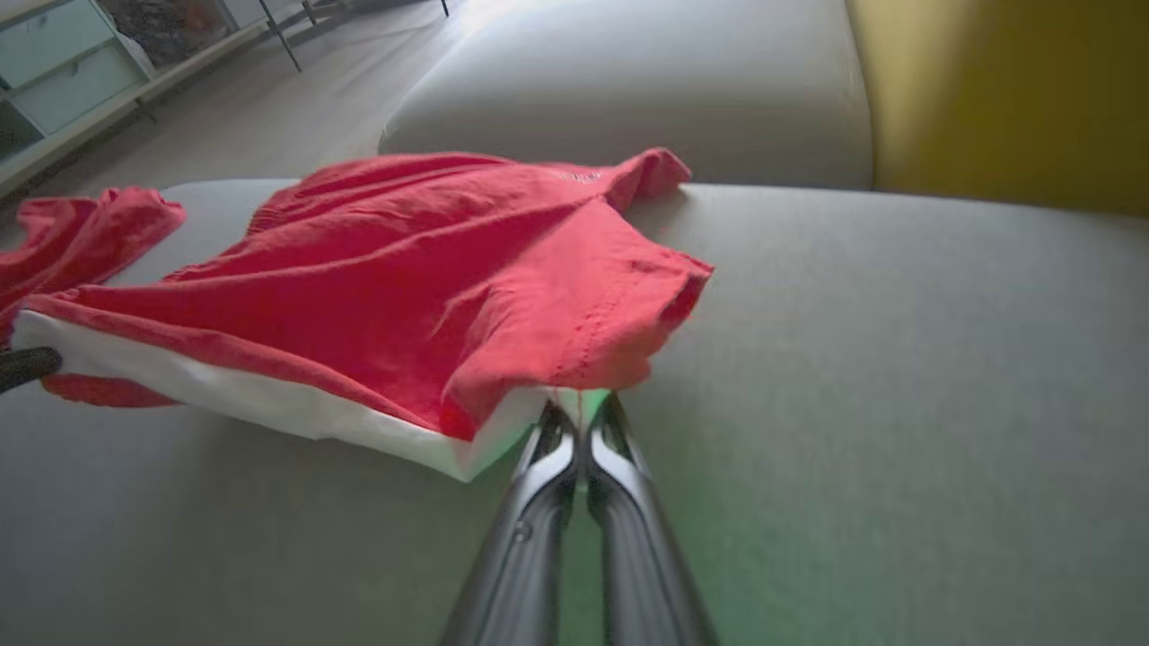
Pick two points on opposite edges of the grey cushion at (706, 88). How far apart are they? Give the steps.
Actual size: about 50.9 cm
Endpoints: (427, 76), (865, 95)
Size in the image = sqrt((865 - 427)^2 + (95 - 76)^2) = 438 px
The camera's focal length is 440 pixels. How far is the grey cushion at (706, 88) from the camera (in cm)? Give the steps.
Depth = focal length * actual size / size in the image = 440 * 50.9 / 438 = 51.1 cm
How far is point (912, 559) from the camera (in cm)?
14.1
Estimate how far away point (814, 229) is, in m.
0.246
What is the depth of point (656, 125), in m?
0.450
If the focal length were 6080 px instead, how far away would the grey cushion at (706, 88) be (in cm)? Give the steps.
Depth = focal length * actual size / size in the image = 6080 * 50.9 / 438 = 706.6 cm
